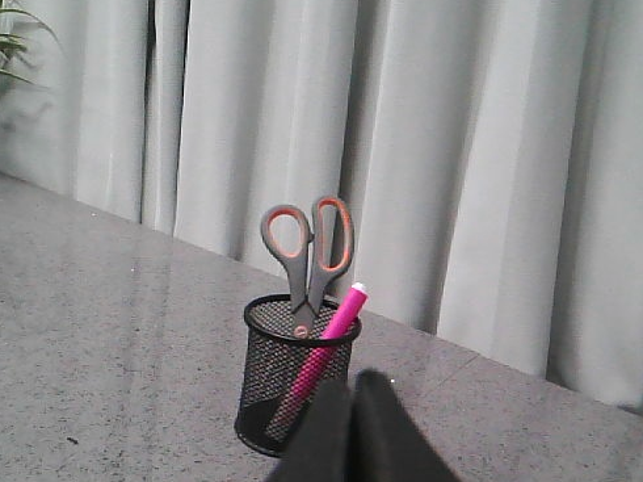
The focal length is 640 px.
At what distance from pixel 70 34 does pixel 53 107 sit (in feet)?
0.399

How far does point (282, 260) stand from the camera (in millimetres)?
520

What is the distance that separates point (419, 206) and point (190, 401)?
341 mm

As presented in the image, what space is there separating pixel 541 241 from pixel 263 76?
41.7 cm

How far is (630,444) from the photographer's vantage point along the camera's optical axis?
0.561m

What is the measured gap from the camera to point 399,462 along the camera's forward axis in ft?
0.267

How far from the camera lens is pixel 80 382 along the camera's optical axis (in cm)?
53.6

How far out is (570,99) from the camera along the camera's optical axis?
632 millimetres

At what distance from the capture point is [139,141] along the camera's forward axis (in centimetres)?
97.6

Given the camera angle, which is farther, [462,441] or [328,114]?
[328,114]

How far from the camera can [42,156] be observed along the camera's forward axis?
1.117 m

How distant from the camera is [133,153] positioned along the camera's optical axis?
97.7 centimetres

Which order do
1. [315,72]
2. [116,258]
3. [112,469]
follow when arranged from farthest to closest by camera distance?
[116,258], [315,72], [112,469]

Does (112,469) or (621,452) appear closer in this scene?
(112,469)

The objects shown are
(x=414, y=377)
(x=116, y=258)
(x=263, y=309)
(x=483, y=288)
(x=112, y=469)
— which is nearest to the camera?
(x=112, y=469)

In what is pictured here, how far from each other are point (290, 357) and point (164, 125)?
54.5 cm

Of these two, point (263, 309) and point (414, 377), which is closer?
point (263, 309)

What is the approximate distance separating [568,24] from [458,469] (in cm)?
42.5

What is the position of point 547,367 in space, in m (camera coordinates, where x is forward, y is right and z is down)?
(0.698, 0.250, 0.139)

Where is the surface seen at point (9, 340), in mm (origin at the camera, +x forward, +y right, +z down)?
(588, -275, 88)

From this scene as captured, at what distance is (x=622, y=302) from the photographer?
64.7 centimetres

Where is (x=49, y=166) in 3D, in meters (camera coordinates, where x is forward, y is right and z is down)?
(1.112, -0.454, -0.125)

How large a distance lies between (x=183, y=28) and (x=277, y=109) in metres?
0.177
